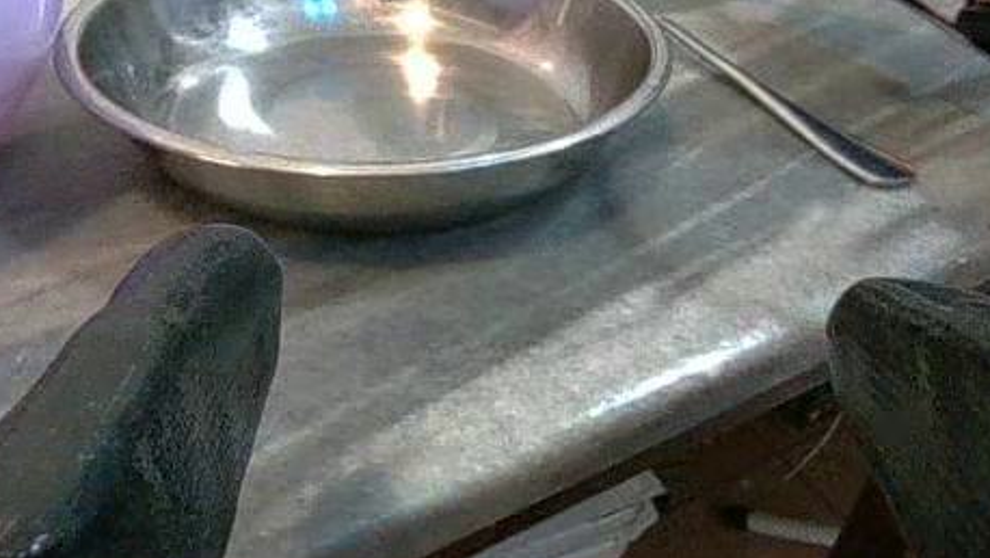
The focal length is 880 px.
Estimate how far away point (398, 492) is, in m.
0.149
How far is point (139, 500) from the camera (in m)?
0.064
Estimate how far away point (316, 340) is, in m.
0.176
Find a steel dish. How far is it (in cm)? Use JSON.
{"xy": [362, 68], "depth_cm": 26.4}
